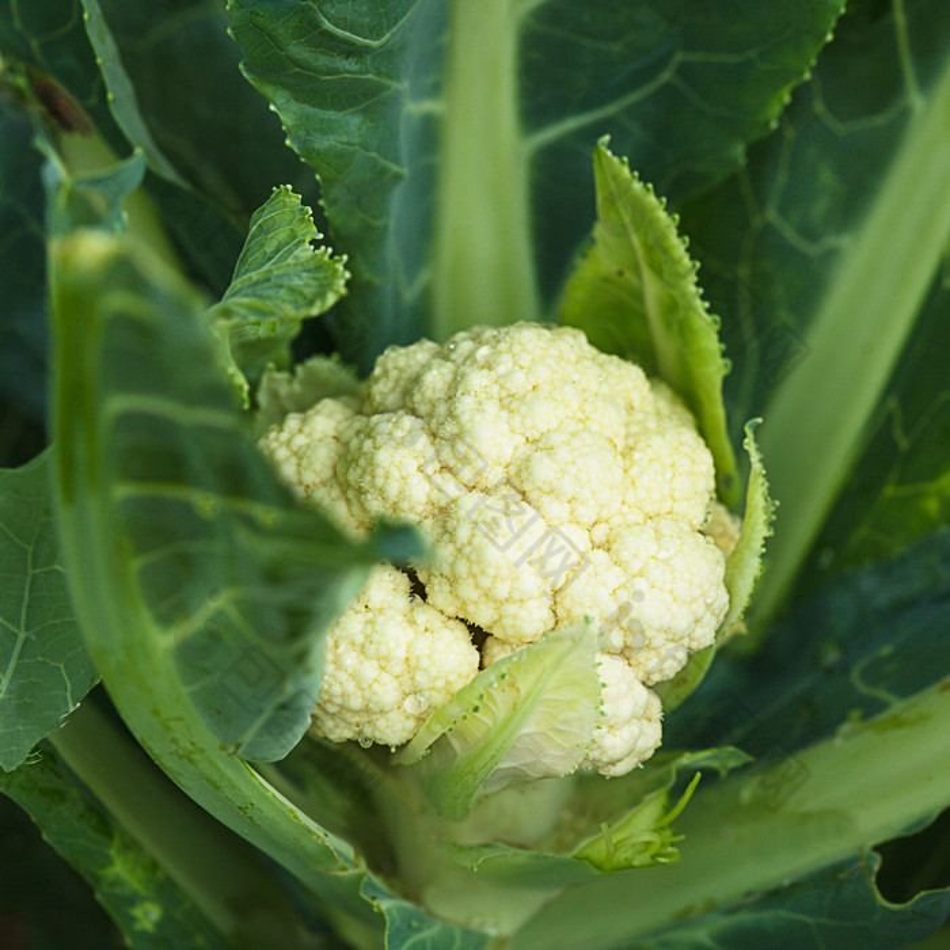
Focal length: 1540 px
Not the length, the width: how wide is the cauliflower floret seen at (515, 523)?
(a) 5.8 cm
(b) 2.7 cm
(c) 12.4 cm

(c)

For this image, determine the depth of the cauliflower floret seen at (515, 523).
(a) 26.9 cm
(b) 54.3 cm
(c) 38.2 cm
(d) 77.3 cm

(c)

